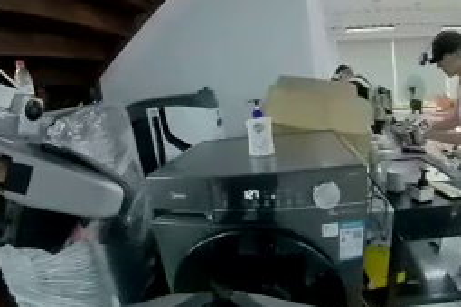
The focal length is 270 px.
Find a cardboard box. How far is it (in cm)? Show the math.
Position in the image: (297, 102)
Opposite edges: (268, 91), (368, 126)
Apparent span = √((368 - 268)² + (126 - 91)²) = 106 px
True span ≈ 57.7 cm
Depth = focal length × true span / apparent span = 270 × 57.7 / 106 = 147.0 cm
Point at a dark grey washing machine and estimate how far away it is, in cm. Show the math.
Position in the image: (281, 224)
Opposite edges: (152, 208), (366, 225)
Apparent span = √((366 - 152)² + (225 - 208)²) = 215 px
True span ≈ 58.6 cm
Depth = focal length × true span / apparent span = 270 × 58.6 / 215 = 73.6 cm
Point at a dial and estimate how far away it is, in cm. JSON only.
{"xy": [324, 195], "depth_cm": 62.0}
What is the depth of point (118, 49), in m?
2.11
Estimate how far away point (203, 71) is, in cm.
207.4
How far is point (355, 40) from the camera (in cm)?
484.0
